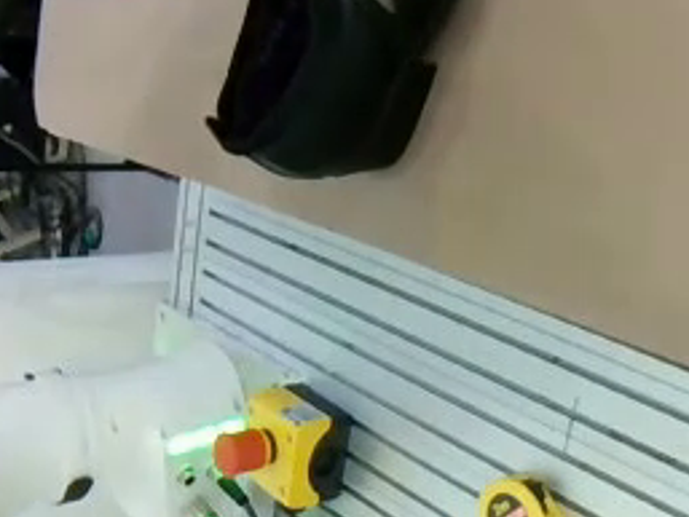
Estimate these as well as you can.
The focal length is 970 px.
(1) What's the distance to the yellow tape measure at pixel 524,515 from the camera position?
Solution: 630 mm
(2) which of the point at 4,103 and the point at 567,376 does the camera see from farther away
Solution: the point at 4,103
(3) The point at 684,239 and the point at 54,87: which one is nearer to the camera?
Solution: the point at 684,239
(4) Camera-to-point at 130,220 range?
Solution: 2835 mm
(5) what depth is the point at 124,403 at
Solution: 840 mm
